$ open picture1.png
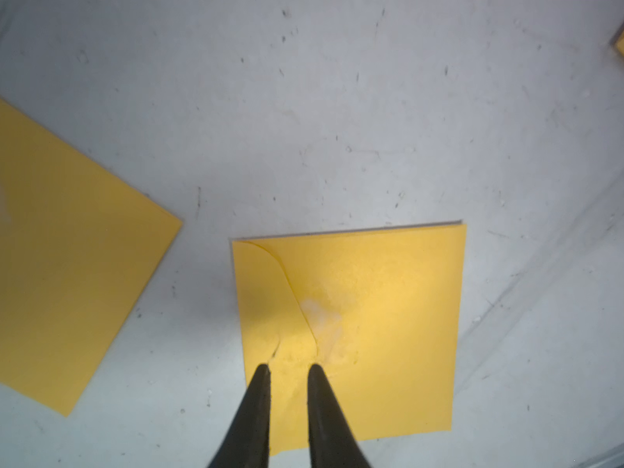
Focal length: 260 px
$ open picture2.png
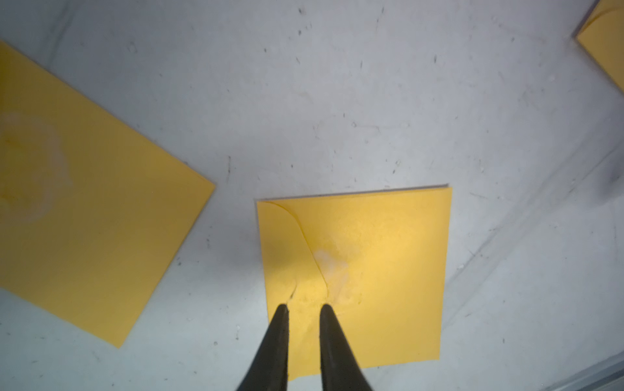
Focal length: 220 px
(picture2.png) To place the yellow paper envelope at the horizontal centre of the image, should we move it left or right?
Right
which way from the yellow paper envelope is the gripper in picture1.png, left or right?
Right
